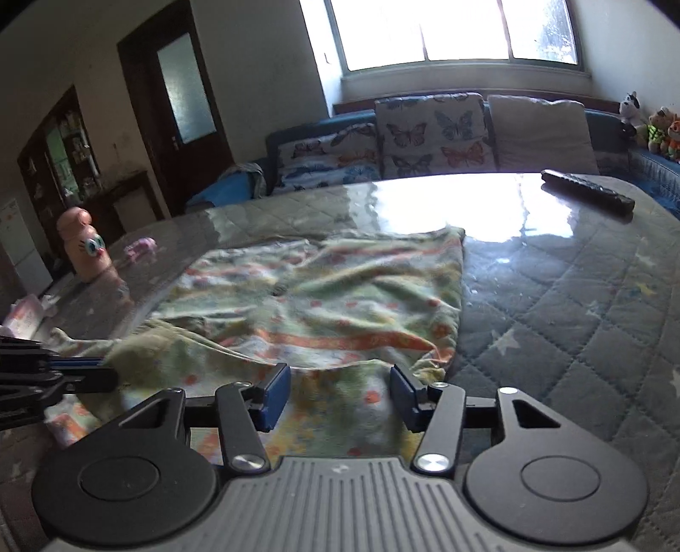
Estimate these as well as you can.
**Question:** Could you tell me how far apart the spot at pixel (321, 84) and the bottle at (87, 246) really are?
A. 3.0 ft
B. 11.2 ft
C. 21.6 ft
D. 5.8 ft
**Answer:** D

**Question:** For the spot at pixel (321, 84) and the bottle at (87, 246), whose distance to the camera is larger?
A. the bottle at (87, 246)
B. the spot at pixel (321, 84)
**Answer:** B

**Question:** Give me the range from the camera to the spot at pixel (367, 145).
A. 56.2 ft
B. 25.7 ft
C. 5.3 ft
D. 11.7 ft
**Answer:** C

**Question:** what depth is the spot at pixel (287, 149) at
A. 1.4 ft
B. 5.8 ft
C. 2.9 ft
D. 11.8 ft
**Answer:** B

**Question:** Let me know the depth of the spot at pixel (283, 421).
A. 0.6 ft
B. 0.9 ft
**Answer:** A

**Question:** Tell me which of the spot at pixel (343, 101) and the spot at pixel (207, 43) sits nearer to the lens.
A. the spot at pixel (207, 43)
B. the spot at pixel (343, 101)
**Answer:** A

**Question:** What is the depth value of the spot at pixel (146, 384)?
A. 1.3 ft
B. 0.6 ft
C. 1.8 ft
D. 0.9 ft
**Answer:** B

